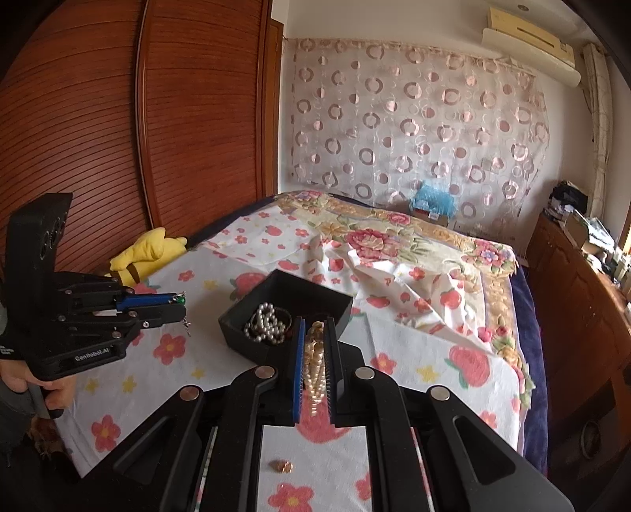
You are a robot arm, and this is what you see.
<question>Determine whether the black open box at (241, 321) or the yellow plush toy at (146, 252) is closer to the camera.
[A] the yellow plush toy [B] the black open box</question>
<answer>[B] the black open box</answer>
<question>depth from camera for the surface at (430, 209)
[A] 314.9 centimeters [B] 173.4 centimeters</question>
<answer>[B] 173.4 centimeters</answer>
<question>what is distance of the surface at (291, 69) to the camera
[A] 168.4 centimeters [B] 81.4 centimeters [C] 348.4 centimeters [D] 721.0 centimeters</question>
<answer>[A] 168.4 centimeters</answer>
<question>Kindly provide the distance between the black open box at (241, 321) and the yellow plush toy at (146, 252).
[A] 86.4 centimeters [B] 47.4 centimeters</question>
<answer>[B] 47.4 centimeters</answer>
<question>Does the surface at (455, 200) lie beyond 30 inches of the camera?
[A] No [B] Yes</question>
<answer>[B] Yes</answer>
